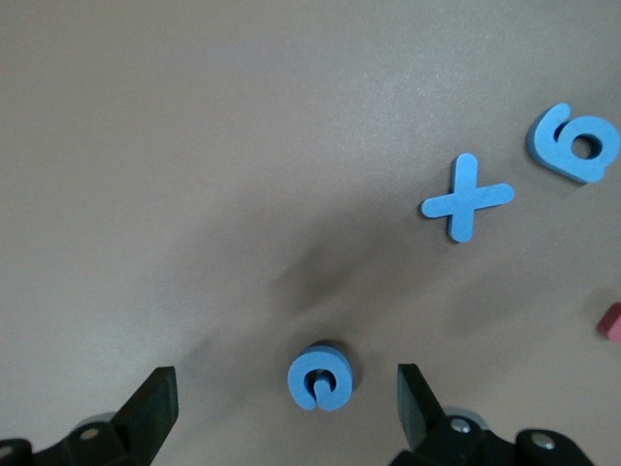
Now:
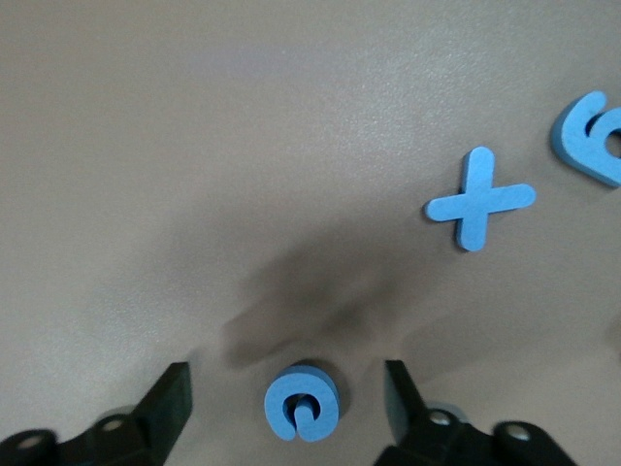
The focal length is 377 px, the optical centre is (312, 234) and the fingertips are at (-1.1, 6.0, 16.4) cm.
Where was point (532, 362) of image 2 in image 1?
[519, 337]
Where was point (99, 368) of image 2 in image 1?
[144, 353]
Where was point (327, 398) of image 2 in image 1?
[342, 373]
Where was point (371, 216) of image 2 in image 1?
[374, 215]
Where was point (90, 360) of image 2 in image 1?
[136, 346]
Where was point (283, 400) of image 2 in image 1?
[304, 375]
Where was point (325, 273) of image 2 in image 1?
[336, 265]
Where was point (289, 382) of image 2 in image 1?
[309, 360]
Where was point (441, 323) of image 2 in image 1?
[438, 305]
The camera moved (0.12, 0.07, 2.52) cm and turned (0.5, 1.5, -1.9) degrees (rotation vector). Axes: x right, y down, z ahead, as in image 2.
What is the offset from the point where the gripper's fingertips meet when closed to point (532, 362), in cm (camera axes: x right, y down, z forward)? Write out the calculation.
Same point in image 1: (519, 337)
Lens distortion: small
Corrected for the turn = (519, 337) rotated by (-0.5, -1.5, 1.9) degrees = (503, 346)
Shift in x = 503 − 532 = -29 px
Pixels from centre = 503 − 312 = 191 px
Depth = (focal length × move right − pixels from centre × move ahead) / shift = (377 × 0.12 − 191 × 2.52) / (-29) = (45.24 − 481.32) / (-29) = -436.08 / (-29) = 15.0 cm
Right of the camera ≈ 8.9 cm
Down from the camera ≈ 5.2 cm
Offset = (right, down, depth) − fingertips = (8.9, 5.2, 15.0) − (-1.1, 6.0, 16.4) = (10.0, -0.8, -1.4) cm
Between the fingers? no
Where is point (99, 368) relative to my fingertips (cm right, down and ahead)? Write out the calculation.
Same point in image 1: (144, 353)
Lens distortion: small
Corrected for the turn = (144, 353) rotated by (-0.5, -1.5, 1.9) degrees = (128, 352)
Shift in x = 128 − 99 = 29 px
Pixels from centre = 128 − 312 = -184 px
Depth = (focal length × move right − pixels from centre × move ahead) / shift = (377 × 0.12 − (-184) × 2.52) / 29 = (45.24 − (-463.68)) / 29 = 508.92 / 29 = 17.5 cm
Right of the camera ≈ -10.0 cm
Down from the camera ≈ 6.3 cm
Offset = (right, down, depth) − fingertips = (-10.0, 6.3, 17.5) − (-1.1, 6.0, 16.4) = (-8.9, 0.3, 1.1) cm
Between the fingers? no
